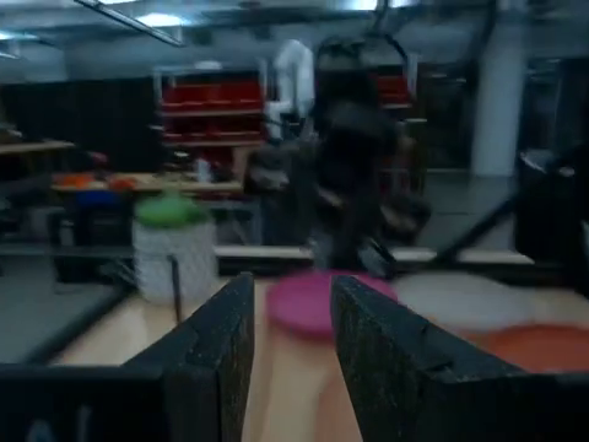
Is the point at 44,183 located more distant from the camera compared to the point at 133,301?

Yes.

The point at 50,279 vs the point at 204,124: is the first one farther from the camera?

No.

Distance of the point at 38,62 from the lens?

4.02 metres.

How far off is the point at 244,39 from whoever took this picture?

4.23 metres.

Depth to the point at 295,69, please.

2.57 metres.

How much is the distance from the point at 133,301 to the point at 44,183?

3.45 metres.

